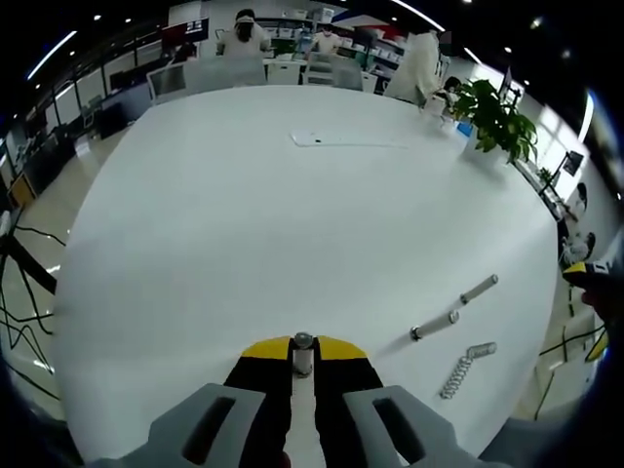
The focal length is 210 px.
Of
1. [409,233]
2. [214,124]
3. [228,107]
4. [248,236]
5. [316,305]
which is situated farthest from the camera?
[228,107]

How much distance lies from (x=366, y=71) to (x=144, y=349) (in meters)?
4.380

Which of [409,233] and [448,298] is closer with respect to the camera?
[448,298]

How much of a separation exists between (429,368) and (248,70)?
1309mm

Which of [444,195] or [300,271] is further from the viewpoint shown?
[444,195]

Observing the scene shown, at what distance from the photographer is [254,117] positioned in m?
0.425

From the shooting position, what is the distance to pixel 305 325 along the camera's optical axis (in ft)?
0.562

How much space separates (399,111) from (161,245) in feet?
3.090

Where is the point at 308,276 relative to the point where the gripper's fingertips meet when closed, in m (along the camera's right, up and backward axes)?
(-0.002, 0.026, -0.084)

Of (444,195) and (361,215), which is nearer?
(361,215)

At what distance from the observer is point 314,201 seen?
26.3cm

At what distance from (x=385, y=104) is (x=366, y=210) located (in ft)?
2.563

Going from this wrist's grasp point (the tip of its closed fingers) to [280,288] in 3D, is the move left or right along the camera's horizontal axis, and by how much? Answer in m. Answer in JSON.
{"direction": "left", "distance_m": 0.028}

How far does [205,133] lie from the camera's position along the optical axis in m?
0.361

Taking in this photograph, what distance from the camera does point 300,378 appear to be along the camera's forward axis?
142 mm

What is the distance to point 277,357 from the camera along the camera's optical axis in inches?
3.26

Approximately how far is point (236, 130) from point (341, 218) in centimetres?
31.1

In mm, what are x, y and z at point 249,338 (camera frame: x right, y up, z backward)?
(-49, -81, -157)

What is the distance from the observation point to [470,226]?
289 millimetres

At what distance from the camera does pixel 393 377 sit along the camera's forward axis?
0.480 ft

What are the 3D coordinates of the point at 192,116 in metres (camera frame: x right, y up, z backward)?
(-0.320, 0.355, -0.432)

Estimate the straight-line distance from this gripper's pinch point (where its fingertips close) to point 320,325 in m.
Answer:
0.059

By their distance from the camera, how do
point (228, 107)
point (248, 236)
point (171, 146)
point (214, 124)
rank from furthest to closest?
point (228, 107) > point (214, 124) > point (171, 146) > point (248, 236)

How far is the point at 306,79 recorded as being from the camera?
207.4cm

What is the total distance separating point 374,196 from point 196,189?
25.8cm

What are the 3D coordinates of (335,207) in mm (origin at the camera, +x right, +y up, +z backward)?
(38, 46, -262)

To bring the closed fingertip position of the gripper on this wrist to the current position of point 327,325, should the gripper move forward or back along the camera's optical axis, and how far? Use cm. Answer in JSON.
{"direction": "forward", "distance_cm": 5.7}
